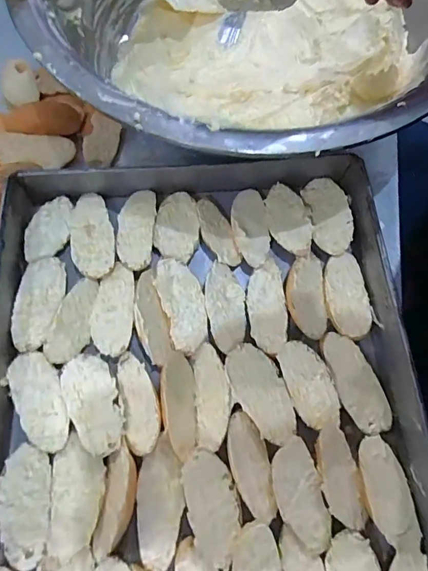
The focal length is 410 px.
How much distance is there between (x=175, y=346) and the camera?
15.88 inches

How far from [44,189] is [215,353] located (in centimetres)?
24.5

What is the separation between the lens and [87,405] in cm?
38.5

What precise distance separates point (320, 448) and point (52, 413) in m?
0.236

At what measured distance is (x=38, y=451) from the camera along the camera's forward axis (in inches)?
14.94

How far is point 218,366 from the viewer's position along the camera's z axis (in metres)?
0.398

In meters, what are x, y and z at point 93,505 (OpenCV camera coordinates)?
(-0.099, 0.176, 0.379)

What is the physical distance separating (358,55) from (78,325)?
1.361 ft

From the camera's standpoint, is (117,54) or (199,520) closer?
(199,520)

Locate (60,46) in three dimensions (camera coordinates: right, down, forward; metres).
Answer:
(-0.133, -0.208, 0.322)

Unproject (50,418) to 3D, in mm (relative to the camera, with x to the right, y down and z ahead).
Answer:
(-143, 112, 385)

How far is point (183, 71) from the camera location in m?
0.480

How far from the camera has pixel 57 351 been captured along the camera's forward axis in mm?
395

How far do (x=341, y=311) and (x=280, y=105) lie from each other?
22.5 cm

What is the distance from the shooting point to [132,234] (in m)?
0.423

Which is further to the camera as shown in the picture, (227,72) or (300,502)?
(227,72)

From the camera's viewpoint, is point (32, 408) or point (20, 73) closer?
point (32, 408)

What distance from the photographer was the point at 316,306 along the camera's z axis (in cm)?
42.3

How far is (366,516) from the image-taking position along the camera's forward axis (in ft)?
1.280

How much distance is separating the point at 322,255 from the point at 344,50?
23.8 cm

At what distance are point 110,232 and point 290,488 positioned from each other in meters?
0.285
